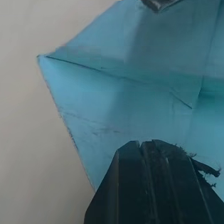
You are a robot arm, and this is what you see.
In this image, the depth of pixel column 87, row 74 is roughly 0.11m.
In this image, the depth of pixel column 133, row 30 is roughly 0.10m.
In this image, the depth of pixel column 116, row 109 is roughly 0.11m.
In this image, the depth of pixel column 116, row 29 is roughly 0.11m.
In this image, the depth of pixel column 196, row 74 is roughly 0.10m.
